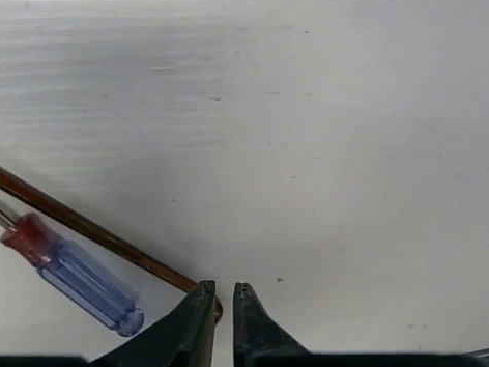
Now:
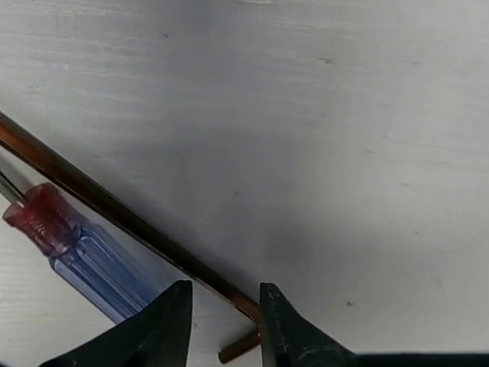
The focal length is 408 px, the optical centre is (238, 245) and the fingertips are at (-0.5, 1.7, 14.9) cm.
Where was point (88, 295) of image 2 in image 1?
[70, 295]
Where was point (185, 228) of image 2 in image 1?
[138, 232]
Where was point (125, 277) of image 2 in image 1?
[98, 277]
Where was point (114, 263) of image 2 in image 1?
[88, 268]
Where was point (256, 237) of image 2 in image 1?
[194, 233]
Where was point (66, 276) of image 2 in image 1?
[52, 280]
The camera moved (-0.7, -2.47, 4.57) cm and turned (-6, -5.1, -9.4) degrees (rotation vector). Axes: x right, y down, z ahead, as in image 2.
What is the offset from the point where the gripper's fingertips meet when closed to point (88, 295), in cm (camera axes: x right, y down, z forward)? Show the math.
Same point in image 1: (70, 295)
Lens distortion: small
With the camera's turn undone = (70, 295) rotated by (6, 5.1, 9.4) degrees = (109, 227)
Parallax in y = 227 - 295 = -68 px
Pixels from centre = 227 - 245 = -18 px
Depth = (focal length * move down - pixels from centre * move ahead) / parallax = (408 * (-2.47) - (-18) * 4.57) / (-68) = (-1007.76 - (-82.26)) / (-68) = -925.5 / (-68) = 13.6 cm
Right of the camera = (x - centre x) * depth / focal length = (88 - 238) * 13.6 / 408 = -5.0 cm
Down from the camera = (y - centre y) * depth / focal length = (295 - 245) * 13.6 / 408 = 1.7 cm
From the fingertips = (right, down, depth) - fingertips = (-5.0, 1.7, 13.6) - (-0.5, 1.7, 14.9) = (-4.5, 0.0, -1.3) cm
Between the fingers? maybe
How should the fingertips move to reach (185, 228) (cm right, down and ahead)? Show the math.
Same point in image 1: (138, 232)
Lens distortion: small
With the camera's turn undone = (138, 232) rotated by (6, 5.1, 9.4) degrees = (182, 177)
Parallax in y = 177 - 228 = -51 px
Pixels from centre = 177 - 245 = -68 px
Depth = (focal length * move down - pixels from centre * move ahead) / parallax = (408 * (-2.47) - (-68) * 4.57) / (-51) = (-1007.76 - (-310.76)) / (-51) = -697 / (-51) = 13.7 cm
Right of the camera = (x - centre x) * depth / focal length = (185 - 238) * 13.7 / 408 = -1.8 cm
Down from the camera = (y - centre y) * depth / focal length = (228 - 245) * 13.7 / 408 = -0.6 cm
From the fingertips = (right, down, depth) - fingertips = (-1.8, -0.6, 13.7) - (-0.5, 1.7, 14.9) = (-1.3, -2.3, -1.2) cm
Between the fingers? no
